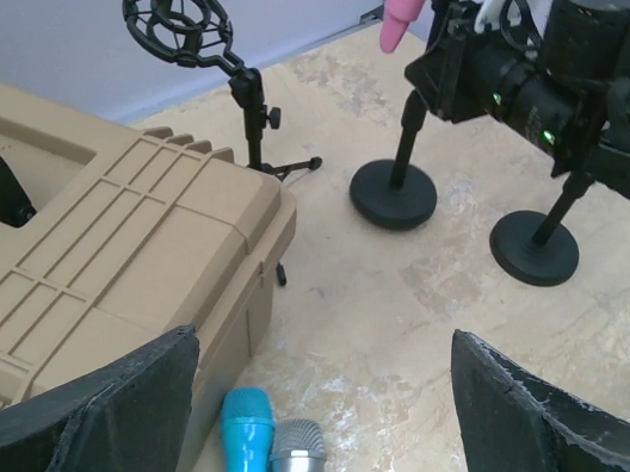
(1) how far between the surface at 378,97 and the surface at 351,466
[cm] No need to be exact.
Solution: 54
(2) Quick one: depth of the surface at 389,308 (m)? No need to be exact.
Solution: 0.56
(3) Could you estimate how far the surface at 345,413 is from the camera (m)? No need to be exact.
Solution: 0.49
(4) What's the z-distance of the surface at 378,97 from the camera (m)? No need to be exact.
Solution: 0.79
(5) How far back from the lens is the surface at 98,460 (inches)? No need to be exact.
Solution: 4
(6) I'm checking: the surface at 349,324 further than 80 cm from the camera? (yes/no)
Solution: No
